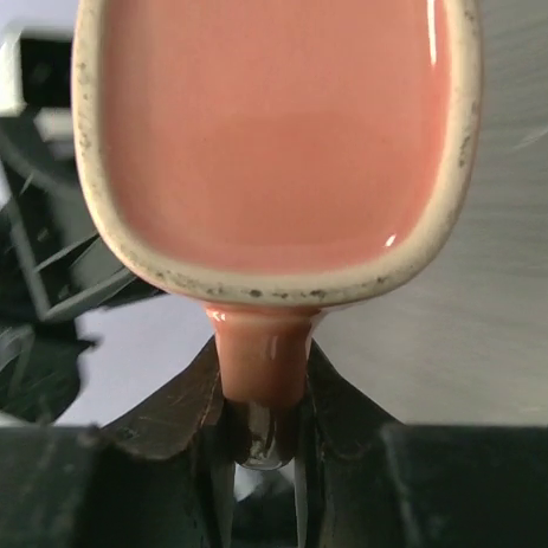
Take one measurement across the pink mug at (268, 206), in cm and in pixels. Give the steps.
Real span ≈ 5.9 cm
Opposite edges: (89, 206), (461, 206)
Span in pixels = 461 - 89 = 372 px
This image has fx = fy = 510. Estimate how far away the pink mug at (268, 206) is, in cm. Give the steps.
Depth = focal length · real span / span in pixels = 510 · 5.9 / 372 = 8.1 cm
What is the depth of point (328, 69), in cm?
7.9
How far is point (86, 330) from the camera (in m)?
0.751
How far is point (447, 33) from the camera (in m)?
0.077
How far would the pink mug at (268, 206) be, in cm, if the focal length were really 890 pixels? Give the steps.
Depth = focal length · real span / span in pixels = 890 · 5.9 / 372 = 14.1 cm
